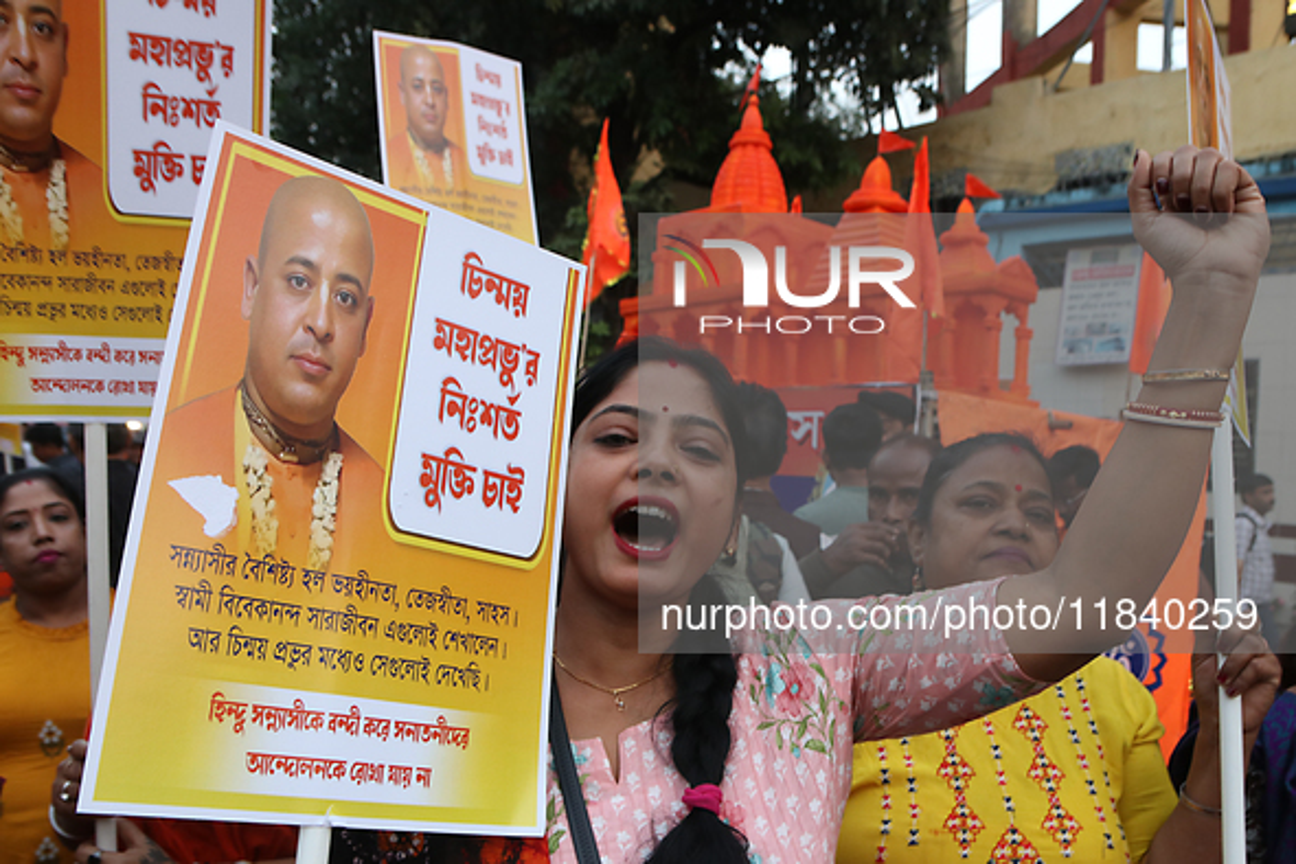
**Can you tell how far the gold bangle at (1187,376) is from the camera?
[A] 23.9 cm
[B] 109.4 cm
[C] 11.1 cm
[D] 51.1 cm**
[B] 109.4 cm

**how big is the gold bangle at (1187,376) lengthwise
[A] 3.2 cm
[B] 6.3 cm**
[B] 6.3 cm

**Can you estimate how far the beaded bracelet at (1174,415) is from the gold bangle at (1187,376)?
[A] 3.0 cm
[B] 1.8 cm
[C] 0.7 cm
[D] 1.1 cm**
[A] 3.0 cm

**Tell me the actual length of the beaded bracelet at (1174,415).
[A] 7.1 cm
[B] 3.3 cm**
[A] 7.1 cm

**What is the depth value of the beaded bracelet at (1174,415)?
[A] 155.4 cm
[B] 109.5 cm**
[B] 109.5 cm

